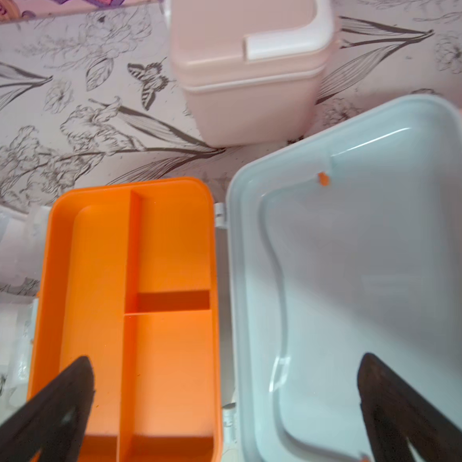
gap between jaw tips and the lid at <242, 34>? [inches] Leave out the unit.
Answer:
9.9
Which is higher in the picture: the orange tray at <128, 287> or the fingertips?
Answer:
the orange tray at <128, 287>
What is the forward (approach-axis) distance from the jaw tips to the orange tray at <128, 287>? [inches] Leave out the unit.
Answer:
4.9
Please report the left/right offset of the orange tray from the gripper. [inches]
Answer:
left 3.4
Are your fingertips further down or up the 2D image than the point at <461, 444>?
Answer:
up
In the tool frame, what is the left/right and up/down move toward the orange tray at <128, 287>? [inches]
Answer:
left 3.4; down 2.7
